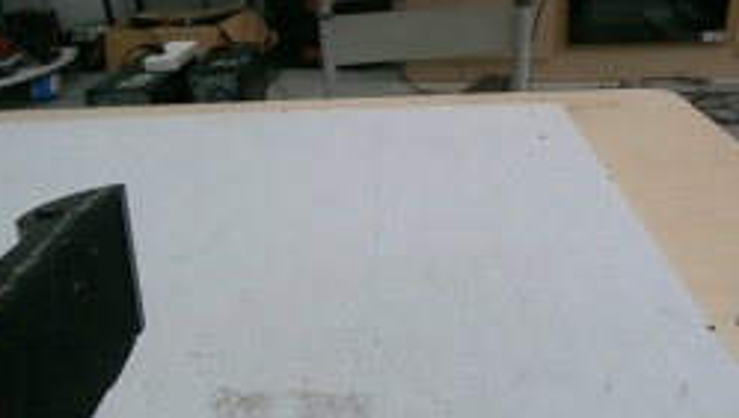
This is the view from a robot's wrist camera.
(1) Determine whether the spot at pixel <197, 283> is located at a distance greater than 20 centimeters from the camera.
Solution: Yep.
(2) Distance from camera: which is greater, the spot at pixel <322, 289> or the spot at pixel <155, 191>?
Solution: spot at pixel <155, 191>
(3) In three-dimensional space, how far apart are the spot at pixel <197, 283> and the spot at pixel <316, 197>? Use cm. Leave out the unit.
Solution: 8.6
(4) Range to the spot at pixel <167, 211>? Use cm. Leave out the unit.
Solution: 33.2
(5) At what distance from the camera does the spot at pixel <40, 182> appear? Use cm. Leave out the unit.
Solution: 37.6
